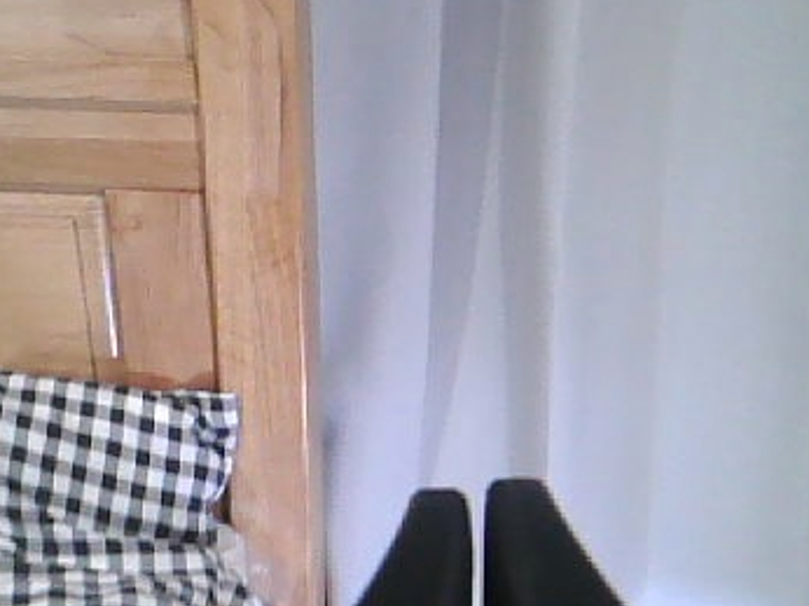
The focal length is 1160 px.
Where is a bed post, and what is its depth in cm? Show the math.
Location: (239, 118)
Opposite edges: (205, 230), (313, 224)
Span in the image = sqrt((313 - 205)^2 + (230 - 224)^2) = 108 px
Actual span: about 6.9 cm
Depth = focal length * actual span / span in the image = 1160 * 6.9 / 108 = 74.1 cm
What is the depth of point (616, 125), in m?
0.807
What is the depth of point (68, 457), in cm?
76.3
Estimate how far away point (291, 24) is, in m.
0.692
